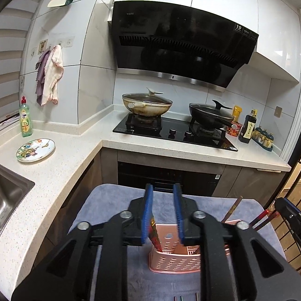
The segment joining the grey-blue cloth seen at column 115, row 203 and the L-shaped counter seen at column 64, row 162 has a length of 24.8 centimeters.
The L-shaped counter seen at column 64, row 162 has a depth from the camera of 46.9 centimeters.
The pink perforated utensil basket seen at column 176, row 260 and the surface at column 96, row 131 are 71.8 centimeters apart.
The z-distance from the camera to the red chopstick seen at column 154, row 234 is 16.2 centimeters.
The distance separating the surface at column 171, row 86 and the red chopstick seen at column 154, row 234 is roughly 111.6 centimeters.
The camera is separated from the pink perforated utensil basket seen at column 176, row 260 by 19.7 centimeters.
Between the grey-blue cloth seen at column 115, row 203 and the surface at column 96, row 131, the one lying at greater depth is the surface at column 96, row 131.
